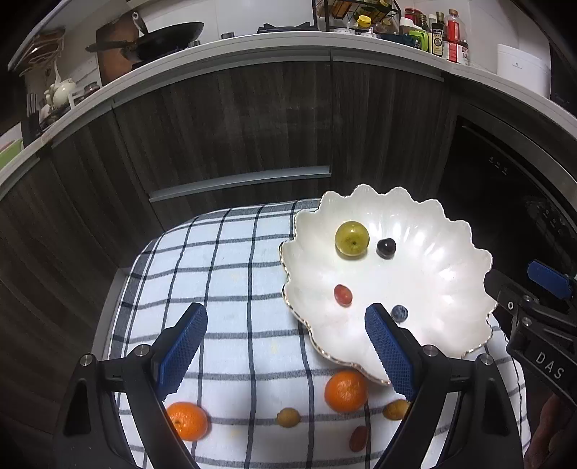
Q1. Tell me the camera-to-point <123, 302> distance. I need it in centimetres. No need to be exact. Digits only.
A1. 27

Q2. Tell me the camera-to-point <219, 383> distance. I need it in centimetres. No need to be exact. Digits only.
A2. 21

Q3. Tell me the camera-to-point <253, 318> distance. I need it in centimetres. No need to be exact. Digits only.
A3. 26

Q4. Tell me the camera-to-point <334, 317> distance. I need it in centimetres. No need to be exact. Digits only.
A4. 25

